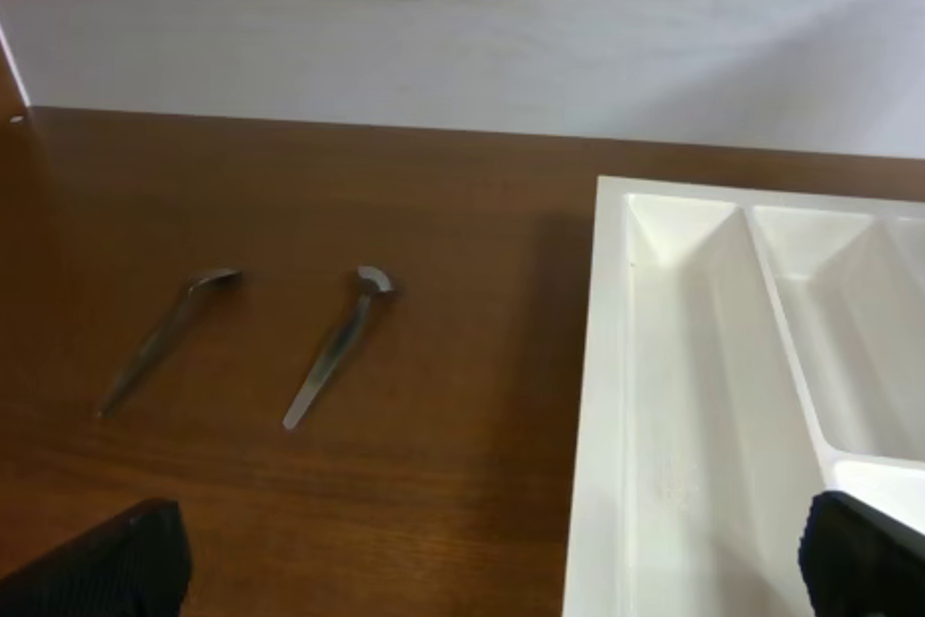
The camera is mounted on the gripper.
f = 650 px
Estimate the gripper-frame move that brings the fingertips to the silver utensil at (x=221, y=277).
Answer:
18.1 centimetres to the left, 9.8 centimetres down, 31.0 centimetres forward
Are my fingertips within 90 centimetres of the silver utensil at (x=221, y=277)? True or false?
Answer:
true
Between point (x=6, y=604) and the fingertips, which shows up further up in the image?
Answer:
the fingertips
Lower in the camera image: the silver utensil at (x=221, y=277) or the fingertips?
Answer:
the fingertips
